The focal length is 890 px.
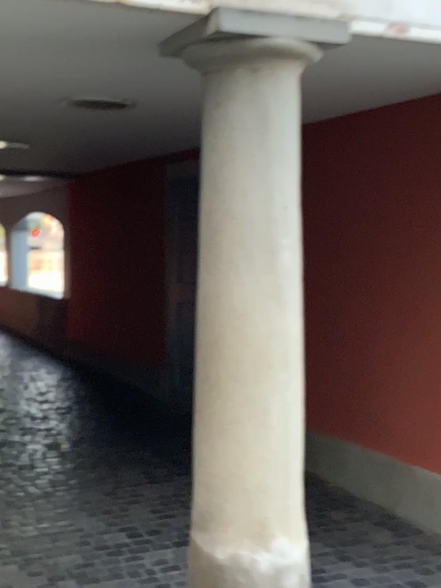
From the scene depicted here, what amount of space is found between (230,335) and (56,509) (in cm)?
213

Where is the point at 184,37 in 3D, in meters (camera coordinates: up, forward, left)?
(0.85, 2.92, 0.12)

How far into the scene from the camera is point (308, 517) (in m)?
4.80

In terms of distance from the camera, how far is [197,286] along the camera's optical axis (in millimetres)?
3084

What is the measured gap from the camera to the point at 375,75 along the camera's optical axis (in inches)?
154

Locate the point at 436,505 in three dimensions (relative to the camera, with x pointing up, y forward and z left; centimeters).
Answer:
(-106, 453, -108)

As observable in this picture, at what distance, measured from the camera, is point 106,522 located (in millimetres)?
4517

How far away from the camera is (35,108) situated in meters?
4.62

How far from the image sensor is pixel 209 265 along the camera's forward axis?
3.02 meters

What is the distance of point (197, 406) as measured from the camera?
3.07 metres

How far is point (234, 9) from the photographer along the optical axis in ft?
9.16

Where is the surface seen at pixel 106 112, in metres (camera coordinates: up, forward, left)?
(0.98, 4.77, 0.62)

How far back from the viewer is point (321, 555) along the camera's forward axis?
4.22 meters
